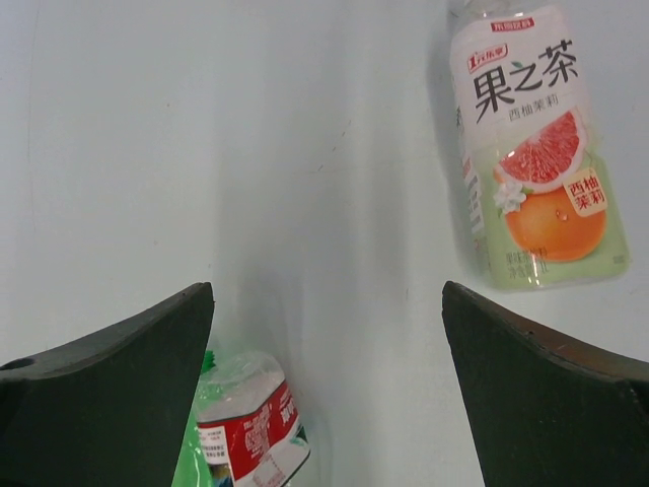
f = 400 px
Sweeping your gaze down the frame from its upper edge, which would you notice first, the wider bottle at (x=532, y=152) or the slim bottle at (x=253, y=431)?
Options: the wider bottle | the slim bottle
the wider bottle
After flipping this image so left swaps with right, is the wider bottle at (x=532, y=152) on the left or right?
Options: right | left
left
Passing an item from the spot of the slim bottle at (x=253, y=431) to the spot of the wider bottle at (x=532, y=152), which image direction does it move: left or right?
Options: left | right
right
